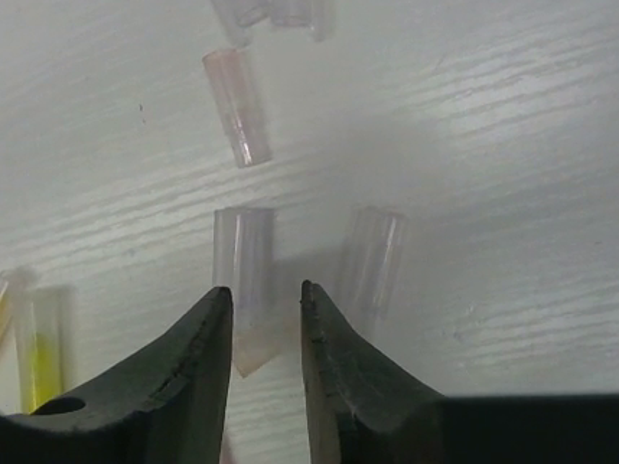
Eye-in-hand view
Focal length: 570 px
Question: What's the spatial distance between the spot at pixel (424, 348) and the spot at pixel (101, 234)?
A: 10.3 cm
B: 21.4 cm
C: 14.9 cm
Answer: A

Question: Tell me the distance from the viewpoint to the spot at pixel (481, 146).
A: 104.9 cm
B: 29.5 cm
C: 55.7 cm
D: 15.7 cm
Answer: D

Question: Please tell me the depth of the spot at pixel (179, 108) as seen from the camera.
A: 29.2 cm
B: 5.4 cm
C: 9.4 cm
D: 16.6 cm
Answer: D

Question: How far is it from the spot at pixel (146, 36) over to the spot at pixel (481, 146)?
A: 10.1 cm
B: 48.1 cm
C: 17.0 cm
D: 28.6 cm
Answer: A

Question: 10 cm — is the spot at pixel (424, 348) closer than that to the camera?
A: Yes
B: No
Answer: B

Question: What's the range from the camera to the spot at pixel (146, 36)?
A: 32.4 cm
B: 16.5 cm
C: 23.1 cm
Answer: B

